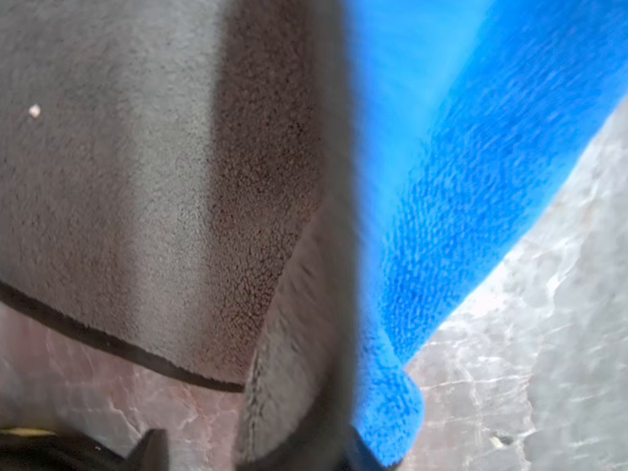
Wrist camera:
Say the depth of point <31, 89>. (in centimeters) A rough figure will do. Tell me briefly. The distance from the camera to point <31, 89> is 10 cm.
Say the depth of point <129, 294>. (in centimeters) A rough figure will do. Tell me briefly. The distance from the camera to point <129, 294> is 13 cm.
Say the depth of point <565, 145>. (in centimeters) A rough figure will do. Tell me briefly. The distance from the camera to point <565, 145> is 11 cm.
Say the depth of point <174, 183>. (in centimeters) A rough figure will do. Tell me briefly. The distance from the camera to point <174, 183> is 12 cm.
